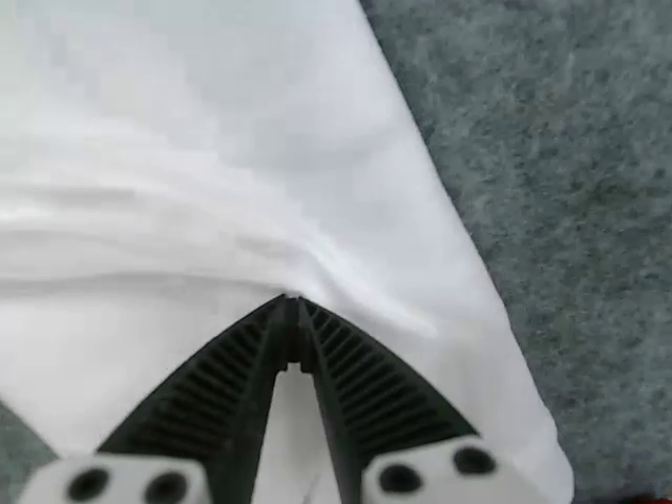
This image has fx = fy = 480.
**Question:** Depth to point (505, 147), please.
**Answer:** 119mm.

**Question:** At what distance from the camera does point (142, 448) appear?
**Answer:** 81mm.

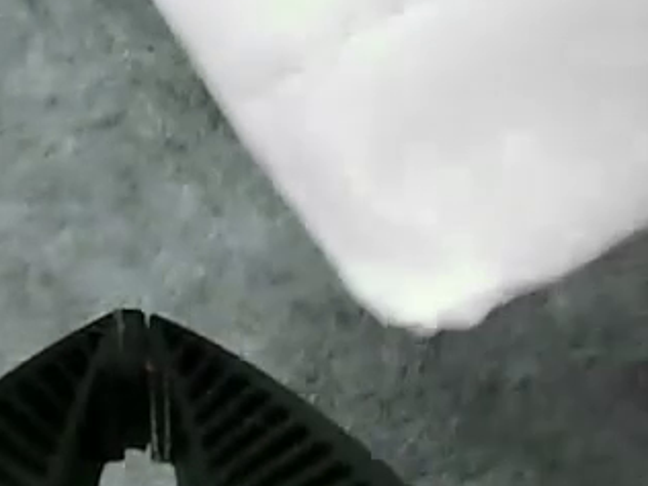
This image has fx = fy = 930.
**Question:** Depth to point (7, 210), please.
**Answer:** 158mm.

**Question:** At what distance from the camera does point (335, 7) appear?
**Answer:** 145mm.

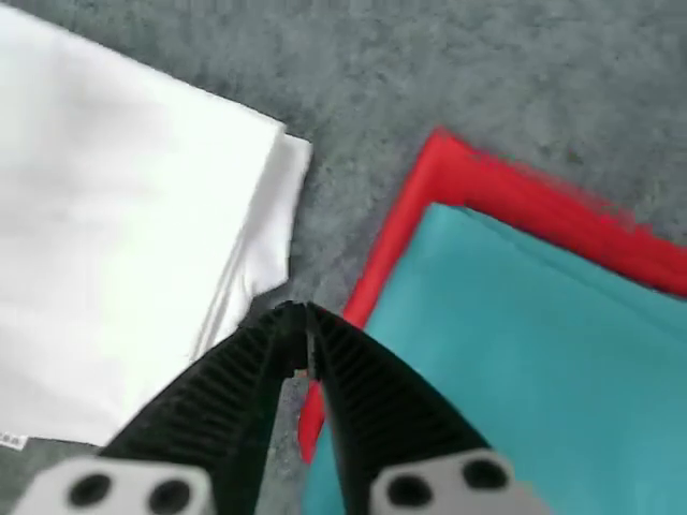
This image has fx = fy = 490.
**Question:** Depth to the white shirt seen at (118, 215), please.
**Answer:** 189mm.

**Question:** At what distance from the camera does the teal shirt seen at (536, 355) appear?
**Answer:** 192mm.

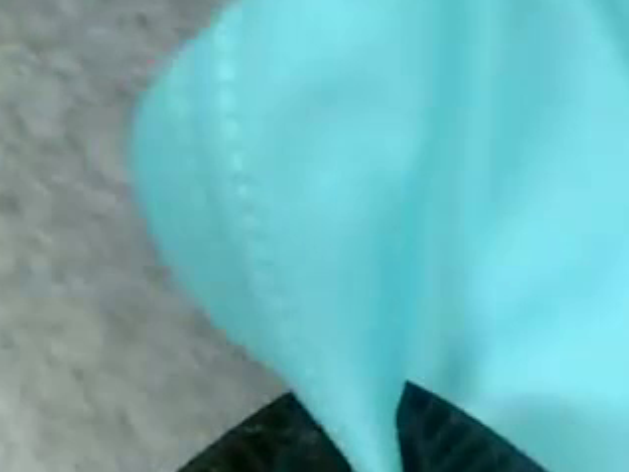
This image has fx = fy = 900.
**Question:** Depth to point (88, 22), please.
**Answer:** 116mm.

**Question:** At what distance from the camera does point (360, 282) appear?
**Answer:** 118mm.

